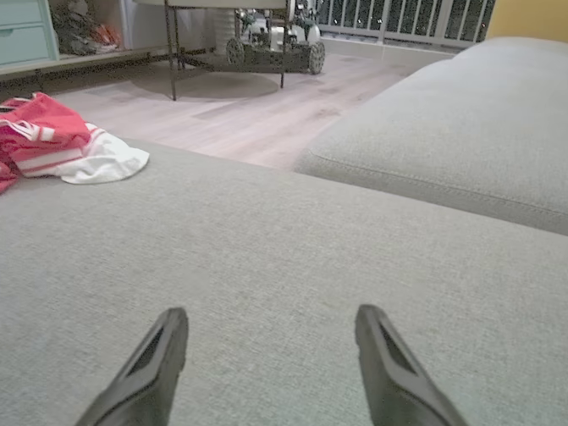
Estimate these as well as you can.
Prompt: From the camera's point of view, which is nearer: the spot at pixel (286, 97) or the spot at pixel (239, 145)?
Response: The spot at pixel (239, 145)

Prompt: Quick one: how much further out is the spot at pixel (201, 138) than the spot at pixel (334, 356), in feet? A rough figure will do.
Response: 5 feet

Prompt: Of the spot at pixel (528, 319) and the spot at pixel (91, 51), which is a longer way from the camera?
Response: The spot at pixel (91, 51)

Prompt: Does the spot at pixel (165, 390) sit beyond the 0.36 feet mark from the camera? Return a boolean.
Response: False

Prompt: How far is the spot at pixel (239, 145) from the spot at pixel (165, 390), in feet? A rough figure will do.
Response: 5 feet

Prompt: If you stretched a string from the spot at pixel (201, 138) straight to the spot at pixel (91, 51), how long would it be, in feet? A rough figure will do.
Response: 4 feet

